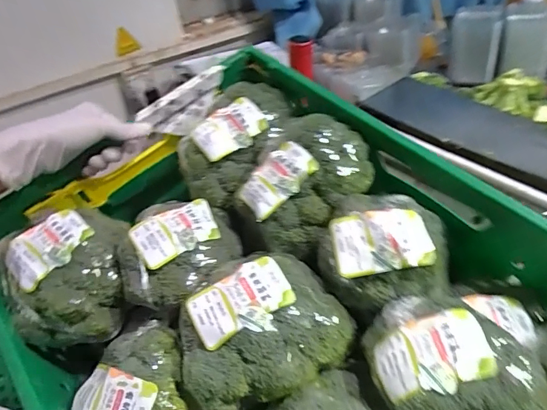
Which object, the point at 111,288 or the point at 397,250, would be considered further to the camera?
the point at 111,288

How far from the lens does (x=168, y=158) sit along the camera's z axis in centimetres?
54.9

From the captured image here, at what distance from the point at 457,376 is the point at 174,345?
21.7 centimetres

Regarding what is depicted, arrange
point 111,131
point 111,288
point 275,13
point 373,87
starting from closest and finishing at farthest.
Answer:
1. point 111,288
2. point 111,131
3. point 373,87
4. point 275,13

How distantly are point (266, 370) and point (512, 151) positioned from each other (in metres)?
0.646

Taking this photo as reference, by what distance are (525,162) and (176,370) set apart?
0.672 meters

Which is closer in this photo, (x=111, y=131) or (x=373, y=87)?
(x=111, y=131)

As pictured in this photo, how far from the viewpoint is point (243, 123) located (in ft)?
1.555

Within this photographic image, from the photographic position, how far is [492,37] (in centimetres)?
115.4

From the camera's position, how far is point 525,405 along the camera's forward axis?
26.1 cm

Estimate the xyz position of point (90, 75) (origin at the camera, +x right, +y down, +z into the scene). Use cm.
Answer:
(-49.0, -34.8, 117.0)

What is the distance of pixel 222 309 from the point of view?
0.331 metres

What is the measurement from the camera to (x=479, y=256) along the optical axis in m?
0.410

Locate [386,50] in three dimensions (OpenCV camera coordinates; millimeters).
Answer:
(324, -443, 1224)

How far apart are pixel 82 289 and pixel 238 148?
207 millimetres

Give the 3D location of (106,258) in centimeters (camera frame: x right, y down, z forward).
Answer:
(-15.8, 5.0, 41.3)

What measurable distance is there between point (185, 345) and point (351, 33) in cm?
118.5

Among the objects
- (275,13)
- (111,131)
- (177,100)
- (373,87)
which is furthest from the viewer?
(275,13)

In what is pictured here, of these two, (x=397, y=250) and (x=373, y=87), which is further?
(x=373, y=87)

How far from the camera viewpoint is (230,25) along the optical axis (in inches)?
55.09

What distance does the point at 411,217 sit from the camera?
35.5cm

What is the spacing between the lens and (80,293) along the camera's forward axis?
392mm

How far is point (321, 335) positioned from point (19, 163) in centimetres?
30.9
